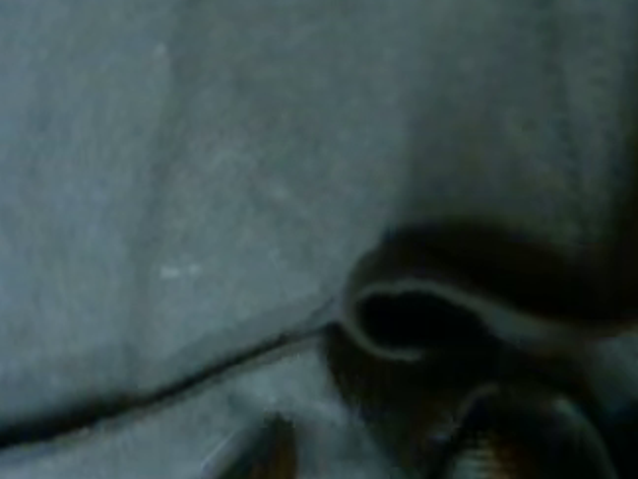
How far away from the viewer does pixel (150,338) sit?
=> Around 131 mm.
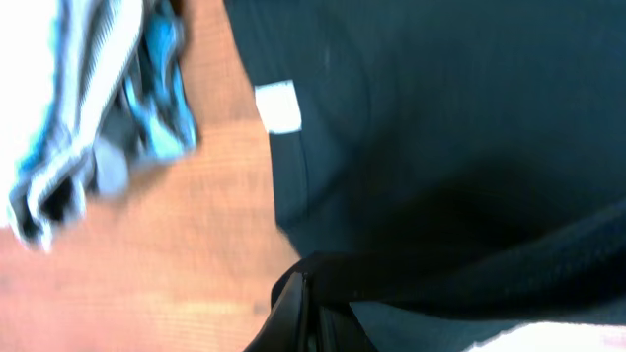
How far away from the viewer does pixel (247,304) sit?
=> Around 293 mm.
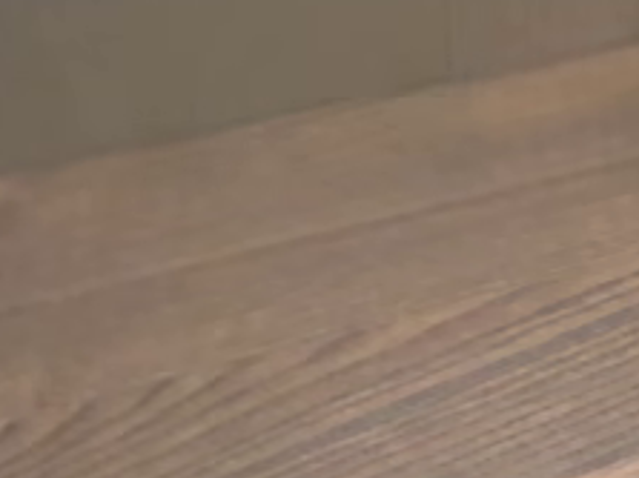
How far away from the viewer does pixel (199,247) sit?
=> Around 499 mm.
